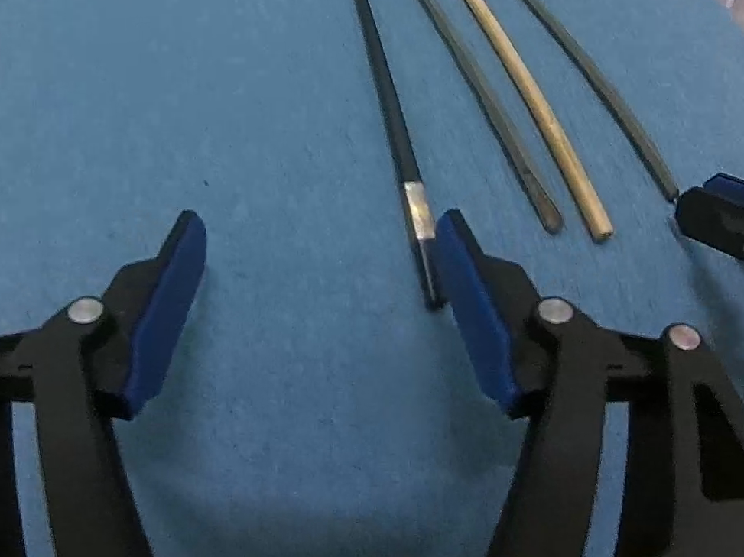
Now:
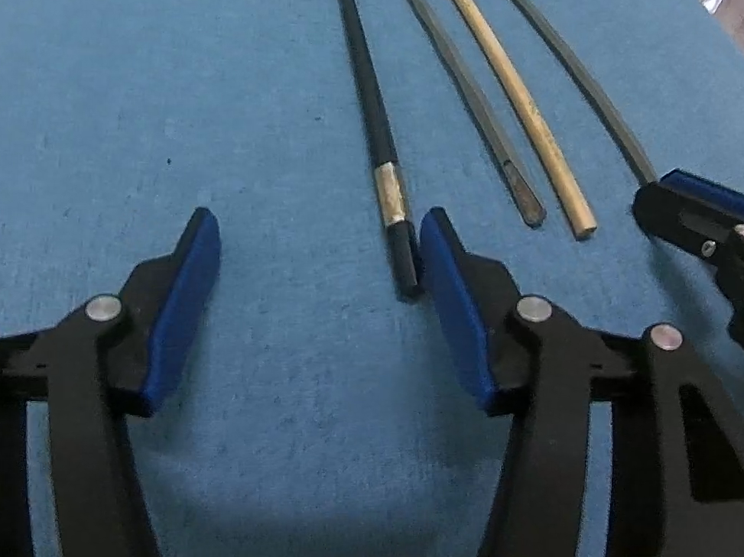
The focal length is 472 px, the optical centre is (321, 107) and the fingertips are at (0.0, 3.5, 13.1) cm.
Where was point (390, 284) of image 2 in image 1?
[417, 292]
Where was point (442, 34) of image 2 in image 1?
[461, 45]
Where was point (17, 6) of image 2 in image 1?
[48, 31]
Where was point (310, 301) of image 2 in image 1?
[345, 309]
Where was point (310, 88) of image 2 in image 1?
[335, 105]
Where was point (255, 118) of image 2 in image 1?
[284, 136]
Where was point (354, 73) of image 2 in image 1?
[376, 89]
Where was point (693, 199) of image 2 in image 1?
[733, 202]
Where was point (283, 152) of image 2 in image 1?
[313, 169]
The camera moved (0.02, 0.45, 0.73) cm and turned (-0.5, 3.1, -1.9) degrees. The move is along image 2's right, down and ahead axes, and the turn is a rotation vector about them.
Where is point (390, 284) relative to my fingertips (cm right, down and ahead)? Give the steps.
Same point in image 1: (417, 292)
Lens distortion: small
With the camera's turn undone = (417, 292) rotated by (0.5, -3.1, 1.9) degrees = (384, 288)
Shift in x = 384 - 390 = -6 px, too small to triangulate
Depth by eye ≈ 12.1 cm
Right of the camera ≈ 1.9 cm
Down from the camera ≈ 4.8 cm
Offset = (right, down, depth) - fingertips = (1.9, 4.8, 12.1) - (0.0, 3.5, 13.1) = (1.9, 1.3, -1.0) cm
Would the fingertips close on that exact spot? maybe
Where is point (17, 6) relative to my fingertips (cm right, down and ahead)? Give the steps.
Same point in image 1: (48, 31)
Lens distortion: too large to triangulate
Depth by eye ≈ 19.1 cm
Right of the camera ≈ -14.8 cm
Down from the camera ≈ -4.9 cm
Offset = (right, down, depth) - fingertips = (-14.8, -4.9, 19.1) - (0.0, 3.5, 13.1) = (-14.8, -8.4, 6.0) cm
Would the fingertips close on that exact spot? no
